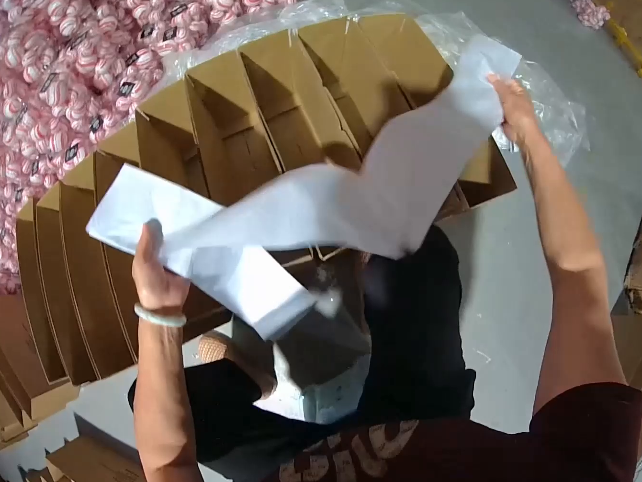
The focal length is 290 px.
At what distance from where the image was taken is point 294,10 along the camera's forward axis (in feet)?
2.61

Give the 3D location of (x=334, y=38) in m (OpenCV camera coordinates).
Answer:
(0.027, -0.549, 0.656)

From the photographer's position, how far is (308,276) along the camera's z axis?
780 millimetres

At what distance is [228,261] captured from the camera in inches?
17.46

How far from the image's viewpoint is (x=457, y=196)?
50.7 cm

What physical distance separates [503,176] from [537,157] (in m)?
0.23

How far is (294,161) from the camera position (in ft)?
2.64

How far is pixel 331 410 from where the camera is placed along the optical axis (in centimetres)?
58.1

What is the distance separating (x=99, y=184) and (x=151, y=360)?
1.615 ft

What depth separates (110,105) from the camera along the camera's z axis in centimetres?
67.4

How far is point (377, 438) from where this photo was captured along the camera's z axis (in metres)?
0.24

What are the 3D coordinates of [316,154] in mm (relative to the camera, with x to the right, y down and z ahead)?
(-15, -250, 827)

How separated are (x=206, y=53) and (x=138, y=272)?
78.2 centimetres

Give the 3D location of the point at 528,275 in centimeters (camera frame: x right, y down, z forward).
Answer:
(65.5, 10.6, 75.9)

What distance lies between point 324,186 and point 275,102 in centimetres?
58.2

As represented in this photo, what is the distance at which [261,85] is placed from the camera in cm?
71.1

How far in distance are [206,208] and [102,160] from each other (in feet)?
1.51

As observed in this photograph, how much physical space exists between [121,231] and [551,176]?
56.9 cm
